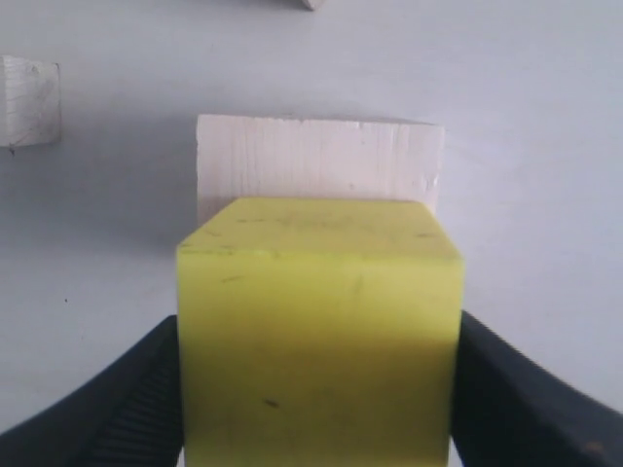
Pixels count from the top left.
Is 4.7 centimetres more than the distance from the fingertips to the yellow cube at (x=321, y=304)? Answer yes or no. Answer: yes
